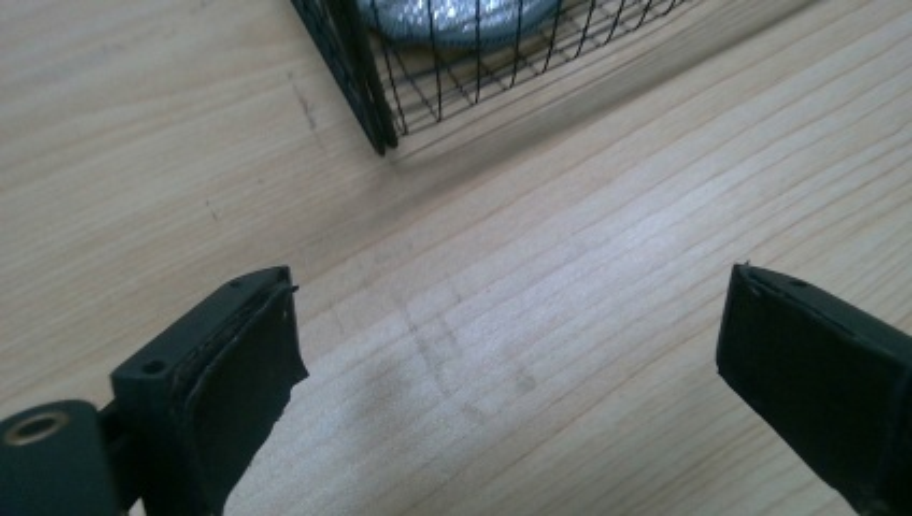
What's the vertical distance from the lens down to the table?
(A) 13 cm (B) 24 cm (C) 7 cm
(A)

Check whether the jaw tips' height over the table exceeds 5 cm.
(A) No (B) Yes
(A)

